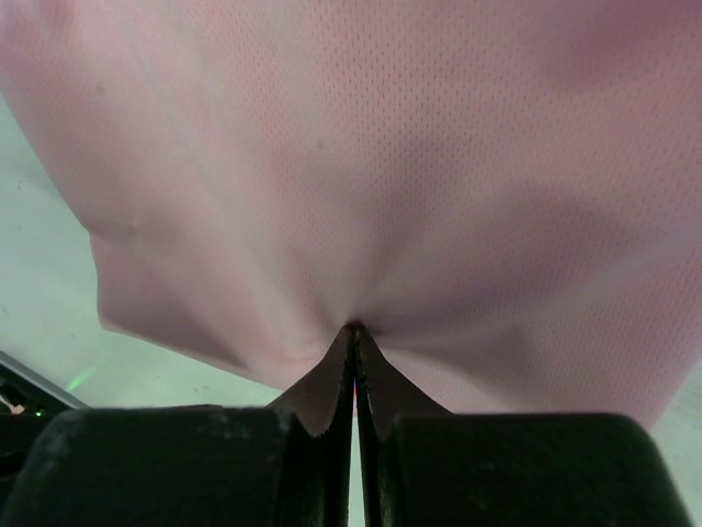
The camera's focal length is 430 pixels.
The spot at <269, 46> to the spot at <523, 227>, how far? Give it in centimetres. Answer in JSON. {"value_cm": 7.2}
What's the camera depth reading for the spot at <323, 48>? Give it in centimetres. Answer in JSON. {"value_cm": 9.3}
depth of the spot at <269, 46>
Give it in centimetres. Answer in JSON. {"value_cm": 9.8}
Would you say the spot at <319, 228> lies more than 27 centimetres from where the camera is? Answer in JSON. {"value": false}
